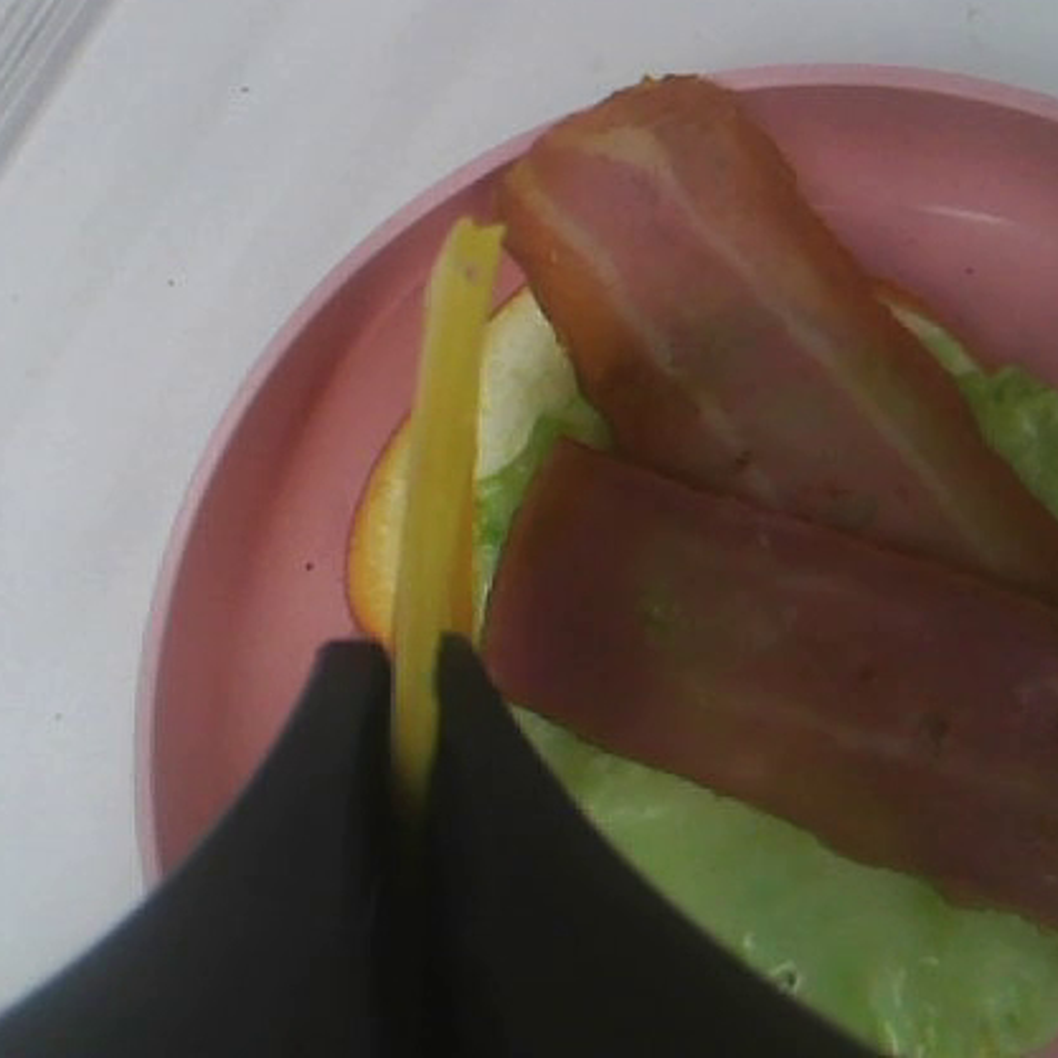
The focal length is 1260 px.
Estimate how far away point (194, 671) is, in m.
0.206
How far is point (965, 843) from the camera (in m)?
0.182
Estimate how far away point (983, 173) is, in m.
0.204
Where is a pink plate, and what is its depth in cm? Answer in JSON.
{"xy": [1041, 222], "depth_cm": 20.5}
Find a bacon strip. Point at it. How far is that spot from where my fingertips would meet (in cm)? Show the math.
Where the fingertips would meet: at (393, 733), depth ≈ 12.0 cm
Bacon strip: at (975, 739), depth ≈ 18.2 cm
Ahead = object depth - fingertip depth = 18.2 - 12.0 = 6.2 cm
Right of the fingertips ≈ 8.3 cm
Down from the fingertips ≈ 1.6 cm
Total distance = sqrt(ahead^2 + right^2 + down^2) = sqrt(6.2^2 + 8.3^2 + 1.6^2) = 10.5 cm
